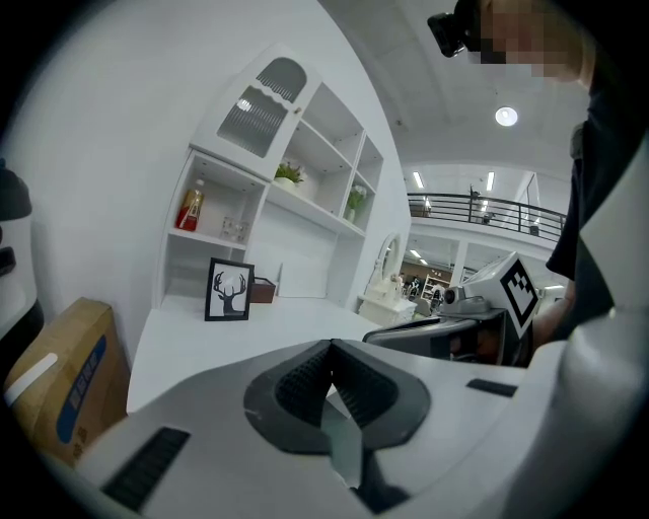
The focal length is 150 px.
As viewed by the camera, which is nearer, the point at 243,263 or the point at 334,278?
the point at 243,263

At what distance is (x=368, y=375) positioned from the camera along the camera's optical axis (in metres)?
0.07

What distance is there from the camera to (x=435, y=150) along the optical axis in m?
3.07

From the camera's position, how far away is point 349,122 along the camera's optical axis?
28.73 inches

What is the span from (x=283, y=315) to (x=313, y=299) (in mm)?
397

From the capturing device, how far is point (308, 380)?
0.08 metres

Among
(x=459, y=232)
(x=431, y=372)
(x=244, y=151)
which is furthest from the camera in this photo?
(x=459, y=232)

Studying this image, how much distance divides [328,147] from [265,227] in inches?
20.60

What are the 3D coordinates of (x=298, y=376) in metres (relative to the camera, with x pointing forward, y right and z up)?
(0.069, -0.015, -0.060)

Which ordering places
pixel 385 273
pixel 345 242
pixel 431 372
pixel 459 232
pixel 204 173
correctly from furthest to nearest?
pixel 459 232 → pixel 385 273 → pixel 345 242 → pixel 204 173 → pixel 431 372

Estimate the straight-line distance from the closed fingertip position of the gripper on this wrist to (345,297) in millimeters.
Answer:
951

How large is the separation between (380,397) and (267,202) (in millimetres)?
860

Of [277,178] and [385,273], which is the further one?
[385,273]

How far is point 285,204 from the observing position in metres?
0.74

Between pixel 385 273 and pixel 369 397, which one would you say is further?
pixel 385 273

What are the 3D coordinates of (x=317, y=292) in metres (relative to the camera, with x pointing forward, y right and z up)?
(1.091, -0.066, -0.219)

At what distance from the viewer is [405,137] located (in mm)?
3411

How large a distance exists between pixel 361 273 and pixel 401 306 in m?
0.58

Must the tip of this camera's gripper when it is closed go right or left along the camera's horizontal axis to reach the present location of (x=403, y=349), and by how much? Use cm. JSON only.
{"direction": "right", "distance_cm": 5.5}

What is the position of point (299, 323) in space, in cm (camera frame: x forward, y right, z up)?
(61.9, -11.6, -26.3)

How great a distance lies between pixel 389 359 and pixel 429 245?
5.15 meters

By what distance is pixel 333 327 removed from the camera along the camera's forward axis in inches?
26.35

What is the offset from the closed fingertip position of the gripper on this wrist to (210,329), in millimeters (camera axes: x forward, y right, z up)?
(259, -355, -149)

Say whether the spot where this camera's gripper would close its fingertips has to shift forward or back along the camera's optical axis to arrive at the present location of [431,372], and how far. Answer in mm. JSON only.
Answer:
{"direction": "back", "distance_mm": 59}

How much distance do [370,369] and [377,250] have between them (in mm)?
1730

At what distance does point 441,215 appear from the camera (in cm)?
365.4

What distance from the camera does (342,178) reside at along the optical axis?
813mm
